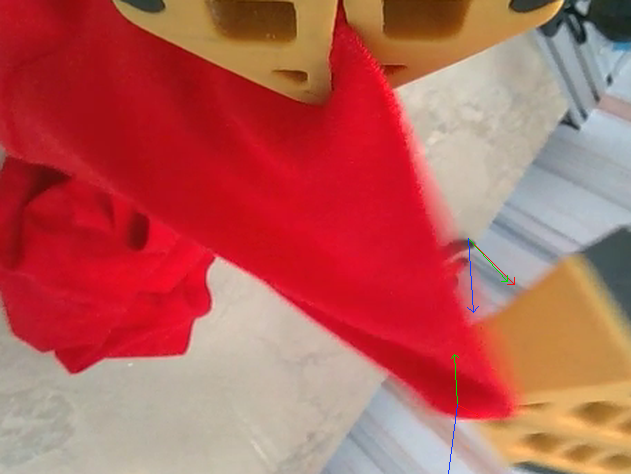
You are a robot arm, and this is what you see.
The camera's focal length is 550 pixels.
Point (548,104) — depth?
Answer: 699 mm
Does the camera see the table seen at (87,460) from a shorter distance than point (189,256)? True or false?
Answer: false
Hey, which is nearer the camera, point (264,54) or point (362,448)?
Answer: point (264,54)
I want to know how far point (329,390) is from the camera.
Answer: 713 mm
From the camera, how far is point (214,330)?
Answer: 520 mm
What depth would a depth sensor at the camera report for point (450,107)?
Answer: 577 mm
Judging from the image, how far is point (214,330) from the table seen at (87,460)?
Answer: 166 mm
